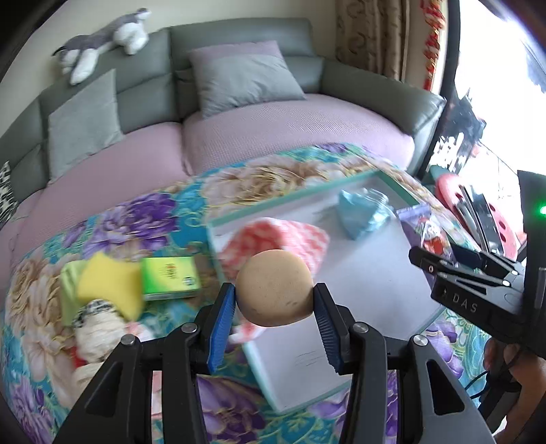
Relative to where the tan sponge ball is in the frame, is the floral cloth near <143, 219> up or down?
up

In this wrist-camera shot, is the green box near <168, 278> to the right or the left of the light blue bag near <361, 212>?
left

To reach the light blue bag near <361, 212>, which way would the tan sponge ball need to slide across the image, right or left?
right

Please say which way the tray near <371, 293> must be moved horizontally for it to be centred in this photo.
left

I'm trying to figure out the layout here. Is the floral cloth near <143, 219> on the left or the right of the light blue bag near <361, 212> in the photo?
left

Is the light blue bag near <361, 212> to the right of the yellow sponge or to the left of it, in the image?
right

